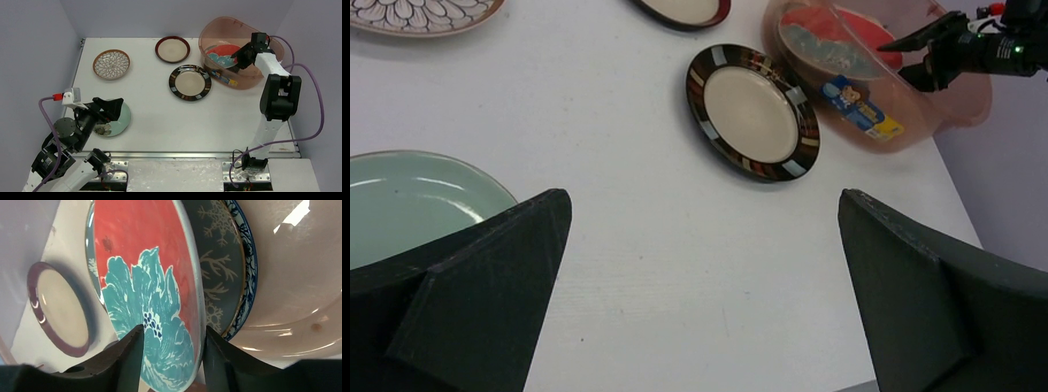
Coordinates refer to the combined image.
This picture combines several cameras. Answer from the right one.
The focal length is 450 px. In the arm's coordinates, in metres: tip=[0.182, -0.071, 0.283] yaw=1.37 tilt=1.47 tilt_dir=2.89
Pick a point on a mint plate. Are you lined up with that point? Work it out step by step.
Mint plate: pixel (406, 200)
Spot straight below the gripper: (533, 339)
Offset right in the picture: about -0.122 m
Offset up in the picture: about 0.095 m
Picture right, in the arm's axes = (cos(yaw), sin(yaw)) = (cos(1.37), sin(1.37)) = (0.199, 0.980)
Picture up, in the arm's axes = (-sin(yaw), cos(yaw)) = (-0.980, 0.199)
Move = offset right * picture right + offset up * picture up = -0.122 * (0.199, 0.980) + 0.095 * (-0.980, 0.199) = (-0.117, -0.101) m
New position = tip + move = (0.182, -0.071) + (-0.117, -0.101) = (0.065, -0.172) m
Length of the move = sqrt((-0.117)^2 + (-0.101)^2) = 0.155 m
Lined up (within 0.02 m)? 0.155 >= 0.02, so no
